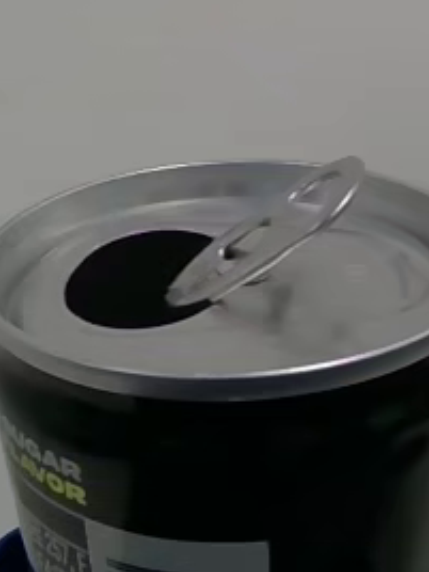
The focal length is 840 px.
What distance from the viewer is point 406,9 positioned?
444 millimetres

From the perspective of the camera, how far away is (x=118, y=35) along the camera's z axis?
38.6 cm

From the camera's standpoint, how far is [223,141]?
0.417m

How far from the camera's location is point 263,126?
0.425 m

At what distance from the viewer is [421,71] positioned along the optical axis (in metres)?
0.456

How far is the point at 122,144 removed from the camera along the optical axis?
39.7cm

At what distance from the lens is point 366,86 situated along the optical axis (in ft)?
1.457

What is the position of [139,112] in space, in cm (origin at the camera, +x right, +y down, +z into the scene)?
(-3.5, -8.3, 39.7)

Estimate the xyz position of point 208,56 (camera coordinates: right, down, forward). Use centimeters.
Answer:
(-0.3, -11.2, 40.5)

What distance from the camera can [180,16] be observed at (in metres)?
0.396

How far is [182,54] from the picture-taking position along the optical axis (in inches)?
15.74
